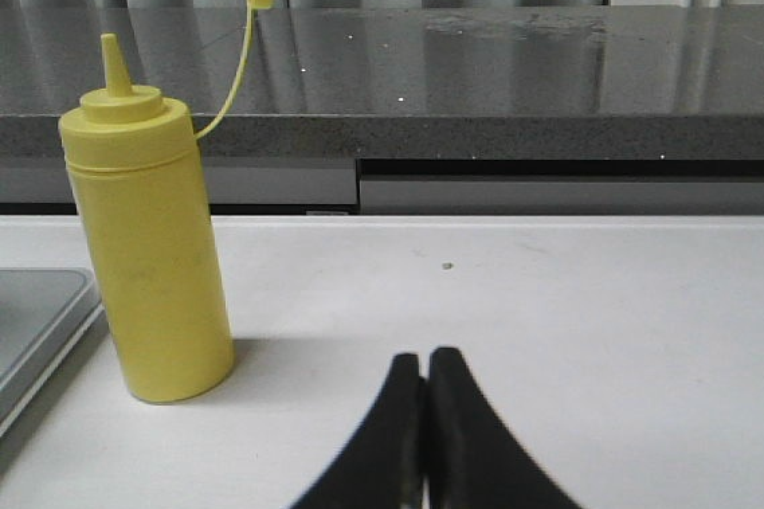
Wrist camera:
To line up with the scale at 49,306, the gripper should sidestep left.
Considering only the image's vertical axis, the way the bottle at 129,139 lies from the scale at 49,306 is up.
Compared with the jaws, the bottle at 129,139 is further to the left in the image.
